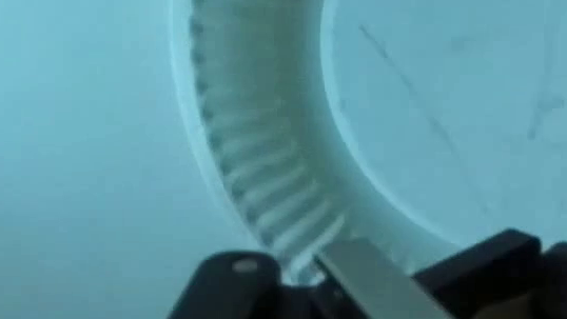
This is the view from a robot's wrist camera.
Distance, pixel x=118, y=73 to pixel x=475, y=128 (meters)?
0.124 meters
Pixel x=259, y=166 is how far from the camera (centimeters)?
25.6 centimeters
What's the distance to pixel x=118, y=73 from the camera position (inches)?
10.8 inches
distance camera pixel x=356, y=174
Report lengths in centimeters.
26.0 centimeters
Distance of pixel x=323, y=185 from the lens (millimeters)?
260 millimeters
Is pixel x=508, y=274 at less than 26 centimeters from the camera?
yes
